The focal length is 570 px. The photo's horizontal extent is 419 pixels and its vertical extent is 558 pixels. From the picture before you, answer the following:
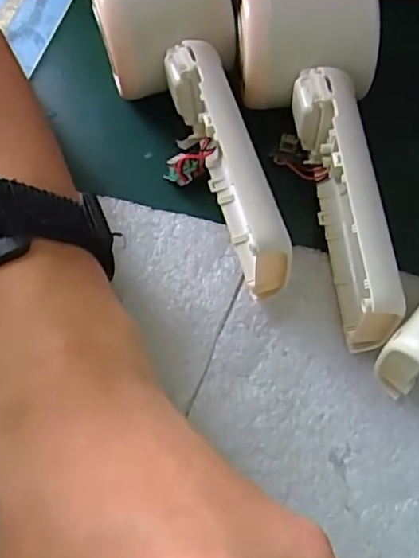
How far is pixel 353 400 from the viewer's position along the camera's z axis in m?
0.201

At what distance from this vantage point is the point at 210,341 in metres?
0.213

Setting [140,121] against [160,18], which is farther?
[140,121]

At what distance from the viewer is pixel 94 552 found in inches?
4.75

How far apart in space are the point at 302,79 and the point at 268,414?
0.130 meters

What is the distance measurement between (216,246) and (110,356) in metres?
0.079

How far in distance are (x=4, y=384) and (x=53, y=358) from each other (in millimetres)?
14

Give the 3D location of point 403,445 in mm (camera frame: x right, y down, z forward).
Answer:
(66, 57, 193)

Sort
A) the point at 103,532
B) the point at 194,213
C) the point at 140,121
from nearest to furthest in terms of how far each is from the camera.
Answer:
the point at 103,532
the point at 194,213
the point at 140,121

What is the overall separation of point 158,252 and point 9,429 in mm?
101

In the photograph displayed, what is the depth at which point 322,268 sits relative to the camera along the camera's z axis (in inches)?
8.83

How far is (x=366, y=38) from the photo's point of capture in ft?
0.749

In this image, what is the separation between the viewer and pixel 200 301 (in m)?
0.219

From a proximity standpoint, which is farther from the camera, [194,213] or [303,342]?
[194,213]

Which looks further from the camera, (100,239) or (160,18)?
(160,18)

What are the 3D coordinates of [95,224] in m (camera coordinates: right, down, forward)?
(-0.038, -0.019, 0.193)

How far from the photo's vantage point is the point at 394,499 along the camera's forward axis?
0.188m

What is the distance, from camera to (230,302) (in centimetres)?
21.9

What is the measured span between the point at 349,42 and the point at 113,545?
0.203m

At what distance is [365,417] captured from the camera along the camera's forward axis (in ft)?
0.651

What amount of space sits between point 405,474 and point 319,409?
0.035m

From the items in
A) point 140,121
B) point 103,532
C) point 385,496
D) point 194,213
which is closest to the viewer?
point 103,532

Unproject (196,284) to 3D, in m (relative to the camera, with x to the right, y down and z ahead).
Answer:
(-0.005, 0.002, 0.222)
